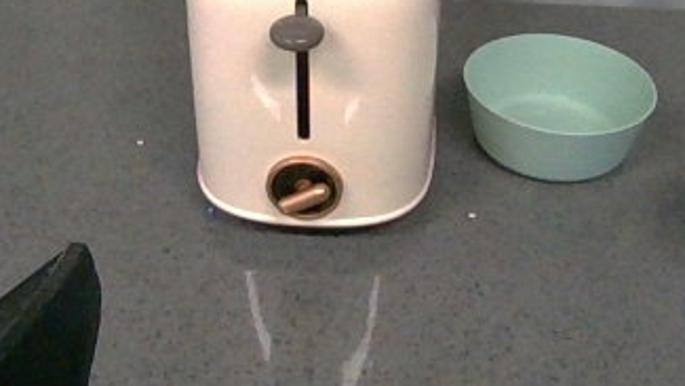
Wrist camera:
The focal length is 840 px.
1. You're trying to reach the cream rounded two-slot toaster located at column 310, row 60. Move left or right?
Left.
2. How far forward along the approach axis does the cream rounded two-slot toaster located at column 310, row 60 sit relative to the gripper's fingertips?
Approximately 0.270 m.
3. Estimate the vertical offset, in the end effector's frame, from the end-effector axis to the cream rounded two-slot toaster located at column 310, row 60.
Down by 0.108 m.
